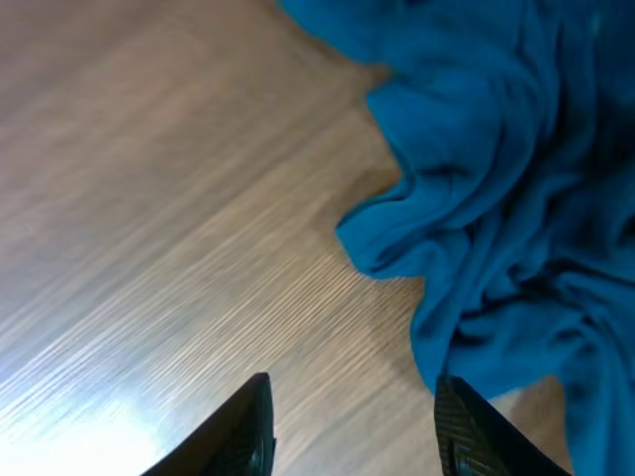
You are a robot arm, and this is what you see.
how much distance between gripper fingers and the cloth at (584, 117)
(Unit: inches) Round it.
roughly 10 inches
